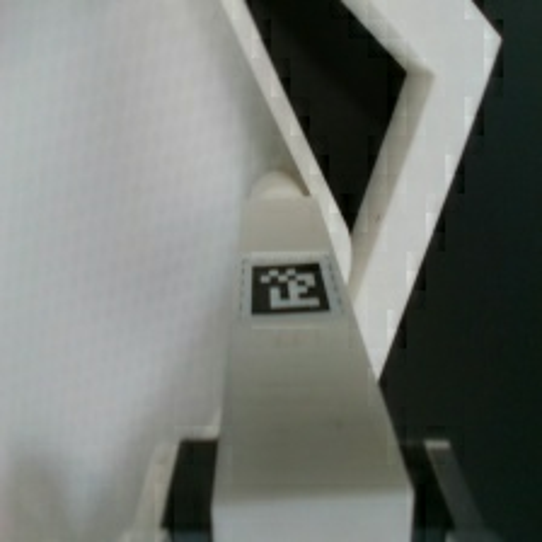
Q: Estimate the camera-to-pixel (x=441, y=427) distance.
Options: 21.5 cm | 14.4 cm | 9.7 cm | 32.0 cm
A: 21.5 cm
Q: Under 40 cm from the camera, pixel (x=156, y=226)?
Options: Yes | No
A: Yes
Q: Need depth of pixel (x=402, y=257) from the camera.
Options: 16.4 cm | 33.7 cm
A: 16.4 cm
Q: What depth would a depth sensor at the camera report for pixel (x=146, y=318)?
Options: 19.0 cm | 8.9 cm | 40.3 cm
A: 19.0 cm
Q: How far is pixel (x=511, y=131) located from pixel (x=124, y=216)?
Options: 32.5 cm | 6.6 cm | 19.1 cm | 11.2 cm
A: 19.1 cm
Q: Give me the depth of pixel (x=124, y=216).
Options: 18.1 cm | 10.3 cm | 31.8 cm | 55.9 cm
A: 18.1 cm
